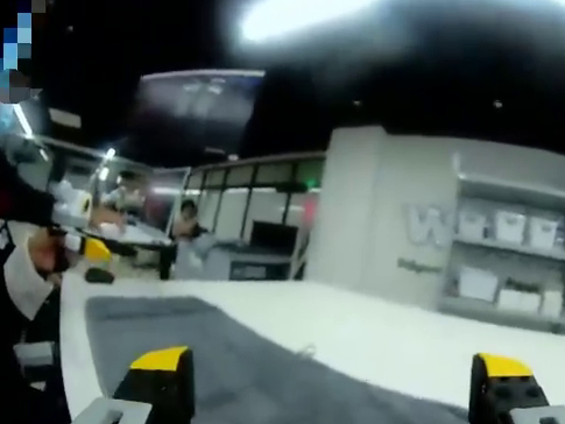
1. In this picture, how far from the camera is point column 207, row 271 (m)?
Roughly 2.461 m.
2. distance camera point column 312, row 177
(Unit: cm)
Roughly 395.3 cm.
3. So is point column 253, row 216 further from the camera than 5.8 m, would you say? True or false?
False.
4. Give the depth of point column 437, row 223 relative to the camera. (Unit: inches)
Roughly 92.2 in.
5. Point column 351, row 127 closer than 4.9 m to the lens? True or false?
True.
